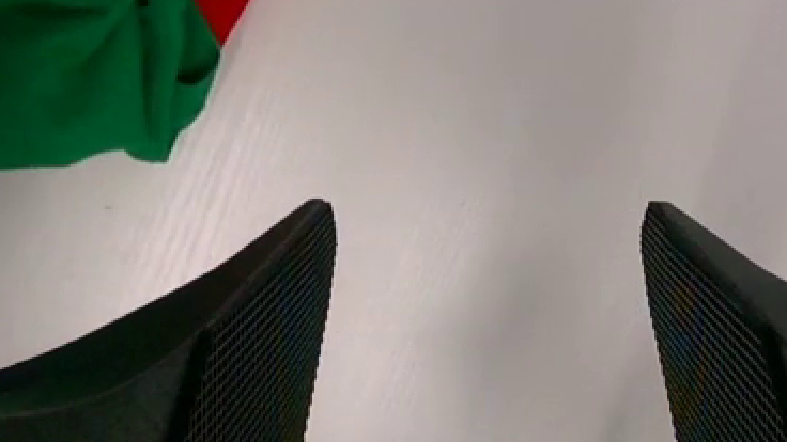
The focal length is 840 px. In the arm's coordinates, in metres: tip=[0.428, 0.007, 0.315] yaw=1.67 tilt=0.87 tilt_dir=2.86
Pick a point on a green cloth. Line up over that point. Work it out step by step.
Green cloth: at (11, 22)
Spot straight below the gripper: (248, 98)
Error right in the image ≈ -0.097 m
Error up in the image ≈ 0.037 m
Image right, in the arm's axes = (cos(yaw), sin(yaw)) = (cos(1.67), sin(1.67)) = (-0.099, 0.995)
Image up, in the arm's axes = (-sin(yaw), cos(yaw)) = (-0.995, -0.099)
Move = error right · image right + error up · image up = -0.097 · (-0.099, 0.995) + 0.037 · (-0.995, -0.099) = (-0.027, -0.100) m
Target = tip + move = (0.428, 0.007) + (-0.027, -0.100) = (0.401, -0.093) m
Length of the move = √((-0.027)² + (-0.100)²) = 0.104 m
Already lined up (within 0.02 m)? 0.104 ≥ 0.02, so no
